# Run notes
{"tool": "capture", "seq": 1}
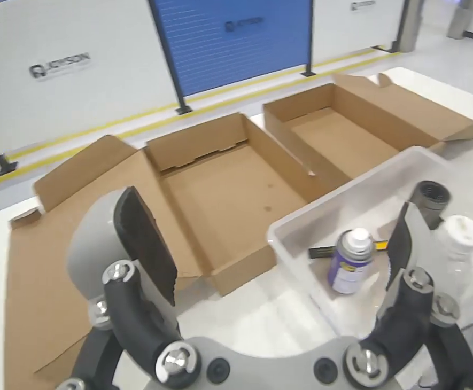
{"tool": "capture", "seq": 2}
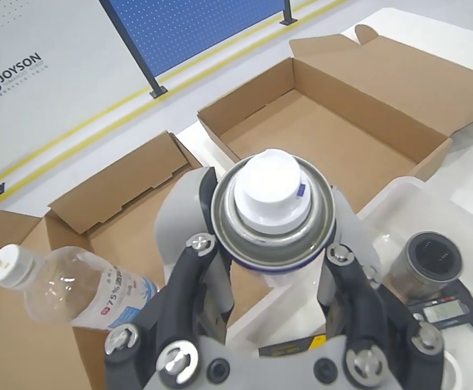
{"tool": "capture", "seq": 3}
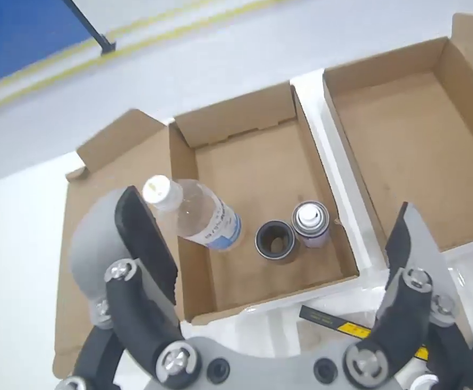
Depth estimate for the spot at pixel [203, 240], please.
approx. 12.8 inches
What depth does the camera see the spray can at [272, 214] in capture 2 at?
approx. 3.7 inches
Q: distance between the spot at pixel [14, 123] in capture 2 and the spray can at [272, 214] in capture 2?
approx. 100.5 inches
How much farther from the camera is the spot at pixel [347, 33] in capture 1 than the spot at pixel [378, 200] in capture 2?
97.1 inches
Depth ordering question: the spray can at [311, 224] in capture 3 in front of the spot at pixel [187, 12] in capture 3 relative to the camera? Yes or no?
yes
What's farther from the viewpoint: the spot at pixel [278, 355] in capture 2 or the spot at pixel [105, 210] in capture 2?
the spot at pixel [105, 210] in capture 2
